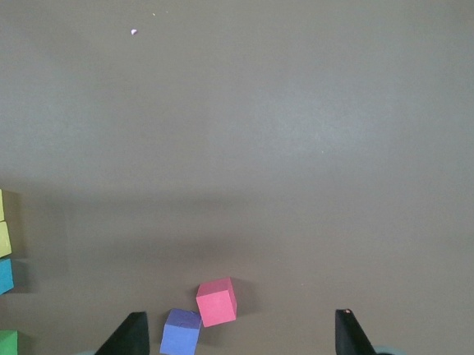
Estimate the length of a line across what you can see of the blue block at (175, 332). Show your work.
Real size ≈ 6.2 cm
Edges: (163, 330), (197, 336)
Apparent size = √((197 − 163)² + (336 − 330)²) = 35 px
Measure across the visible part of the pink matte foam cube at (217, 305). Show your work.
Real size ≈ 7.6 cm
Edges: (211, 281), (221, 322)
Apparent size = √((221 − 211)² + (322 − 281)²) = 42 px
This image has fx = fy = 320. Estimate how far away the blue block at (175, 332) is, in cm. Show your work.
Distance from the camera = focal length × real size / apparent size = 320 × 6.2 / 35 = 56.7 cm
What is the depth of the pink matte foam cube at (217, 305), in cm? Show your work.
Distance from the camera = focal length × real size / apparent size = 320 × 7.6 / 42 = 57.9 cm
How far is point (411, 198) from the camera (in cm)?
59.9
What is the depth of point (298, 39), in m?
0.557
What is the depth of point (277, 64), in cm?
56.2
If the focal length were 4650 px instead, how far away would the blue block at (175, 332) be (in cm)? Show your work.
Distance from the camera = focal length × real size / apparent size = 4650 × 6.2 / 35 = 823.7 cm
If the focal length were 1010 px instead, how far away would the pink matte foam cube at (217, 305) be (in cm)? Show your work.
Distance from the camera = focal length × real size / apparent size = 1010 × 7.6 / 42 = 182.8 cm
